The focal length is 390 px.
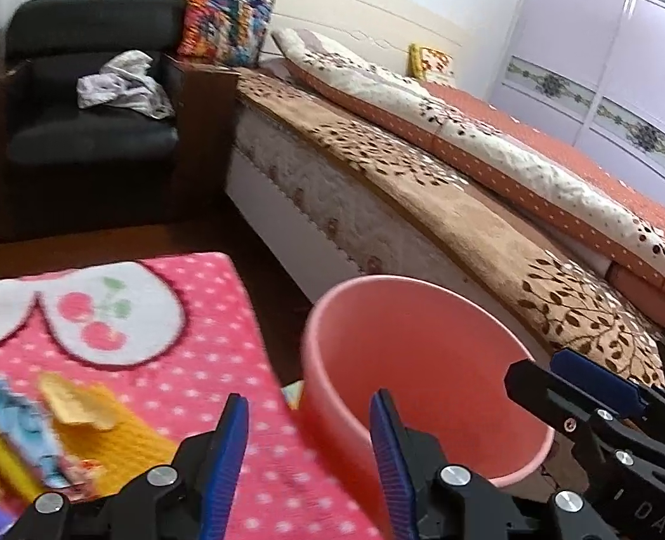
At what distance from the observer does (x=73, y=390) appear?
191mm

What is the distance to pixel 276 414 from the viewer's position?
240 millimetres

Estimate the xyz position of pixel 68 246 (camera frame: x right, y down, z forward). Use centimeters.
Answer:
(-81.7, -9.0, 101.8)

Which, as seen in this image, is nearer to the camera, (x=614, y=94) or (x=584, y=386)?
(x=584, y=386)

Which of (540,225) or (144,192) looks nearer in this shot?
(540,225)

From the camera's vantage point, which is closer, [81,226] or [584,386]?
[584,386]

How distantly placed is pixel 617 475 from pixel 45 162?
1.24m

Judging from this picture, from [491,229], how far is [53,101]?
141.4cm

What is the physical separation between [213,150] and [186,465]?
1241 mm

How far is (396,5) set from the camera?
1.82 metres

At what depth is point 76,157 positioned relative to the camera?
915 millimetres

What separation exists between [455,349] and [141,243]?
105.1 centimetres

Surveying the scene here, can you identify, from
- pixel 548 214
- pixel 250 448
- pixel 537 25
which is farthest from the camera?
pixel 537 25

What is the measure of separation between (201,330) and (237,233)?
1.07 meters

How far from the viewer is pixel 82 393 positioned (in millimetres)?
193

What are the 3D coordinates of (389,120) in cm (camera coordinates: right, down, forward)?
(15.8, -40.9, 100.9)

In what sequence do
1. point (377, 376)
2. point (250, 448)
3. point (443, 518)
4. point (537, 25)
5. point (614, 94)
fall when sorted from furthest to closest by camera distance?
point (537, 25), point (614, 94), point (377, 376), point (250, 448), point (443, 518)

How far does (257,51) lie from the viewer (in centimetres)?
147.3

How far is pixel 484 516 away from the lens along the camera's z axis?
60 mm

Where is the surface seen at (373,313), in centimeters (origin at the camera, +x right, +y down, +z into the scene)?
(3.9, 4.2, 37.1)

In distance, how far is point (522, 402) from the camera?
0.14 metres

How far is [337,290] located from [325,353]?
0.06 m

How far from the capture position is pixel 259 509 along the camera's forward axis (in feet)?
0.62
